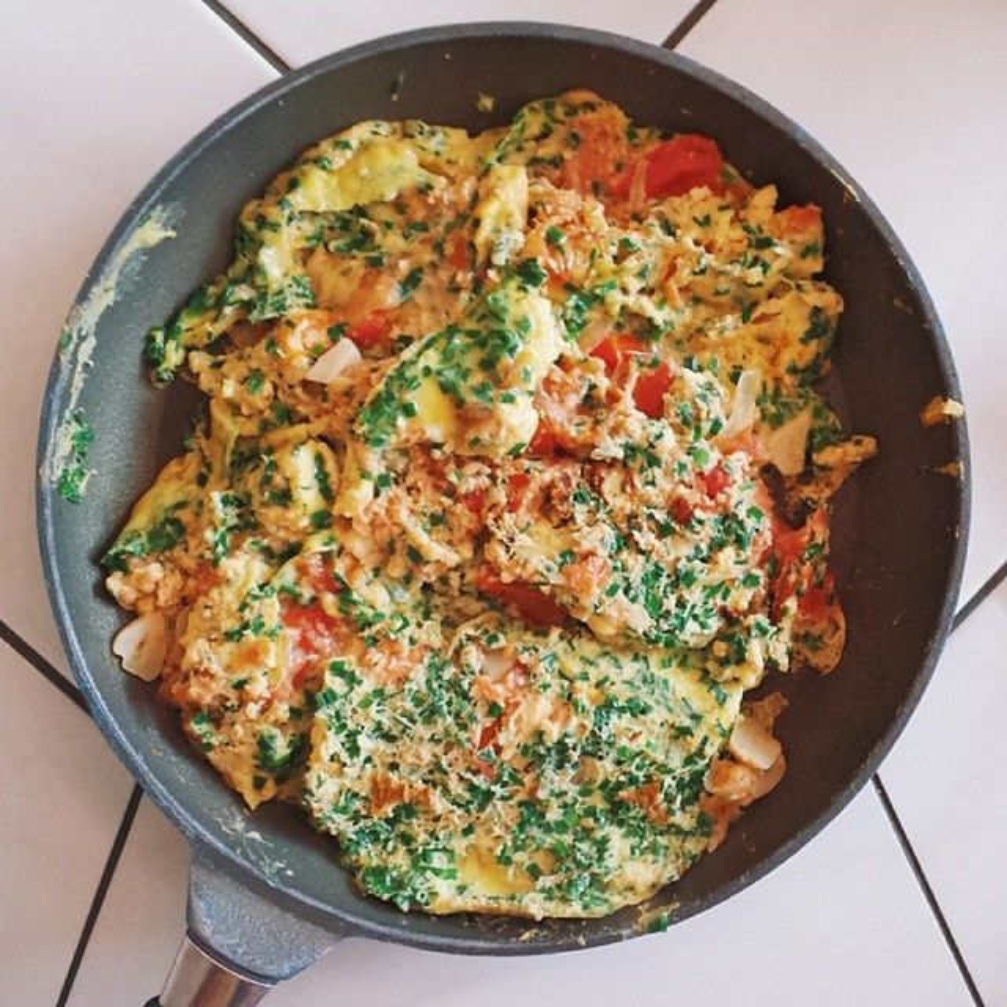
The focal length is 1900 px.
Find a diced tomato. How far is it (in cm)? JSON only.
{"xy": [521, 600], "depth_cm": 57.5}
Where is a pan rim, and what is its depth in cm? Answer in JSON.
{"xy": [49, 493], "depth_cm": 55.6}
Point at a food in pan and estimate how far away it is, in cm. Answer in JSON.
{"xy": [501, 507], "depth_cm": 56.2}
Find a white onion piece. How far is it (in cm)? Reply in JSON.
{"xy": [743, 405], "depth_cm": 58.2}
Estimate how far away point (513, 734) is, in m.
0.569
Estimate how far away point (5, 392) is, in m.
0.593
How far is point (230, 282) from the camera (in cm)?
58.2
